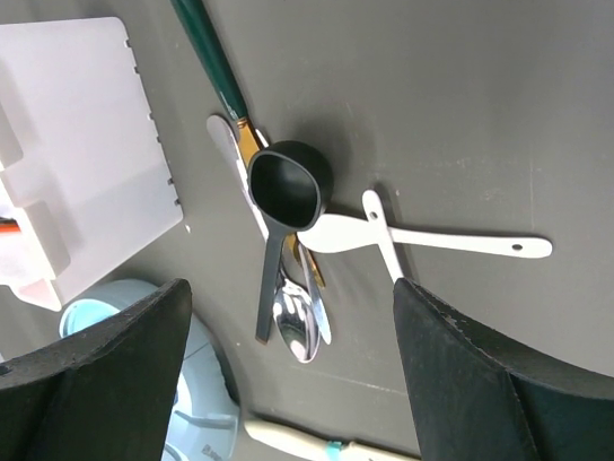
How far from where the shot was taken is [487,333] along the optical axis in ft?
0.32

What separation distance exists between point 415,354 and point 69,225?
0.20 m

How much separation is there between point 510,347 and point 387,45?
15.1 cm

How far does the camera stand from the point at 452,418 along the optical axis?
0.09 m

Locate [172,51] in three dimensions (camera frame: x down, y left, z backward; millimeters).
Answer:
(-105, 79, -257)

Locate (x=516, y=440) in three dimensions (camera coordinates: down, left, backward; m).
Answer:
(0.032, -0.032, -0.067)

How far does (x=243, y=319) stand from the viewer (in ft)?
1.14

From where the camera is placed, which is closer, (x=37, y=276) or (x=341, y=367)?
(x=37, y=276)

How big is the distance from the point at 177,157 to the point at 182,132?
2.0 cm

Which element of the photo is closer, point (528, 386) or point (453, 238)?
point (528, 386)

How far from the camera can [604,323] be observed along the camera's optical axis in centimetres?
20.7

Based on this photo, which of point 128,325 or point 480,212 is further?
point 480,212

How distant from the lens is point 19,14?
0.31 m

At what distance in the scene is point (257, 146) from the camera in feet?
0.83

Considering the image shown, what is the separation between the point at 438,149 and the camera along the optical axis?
207 mm

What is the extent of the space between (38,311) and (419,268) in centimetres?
52.1

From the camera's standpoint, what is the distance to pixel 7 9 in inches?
12.30

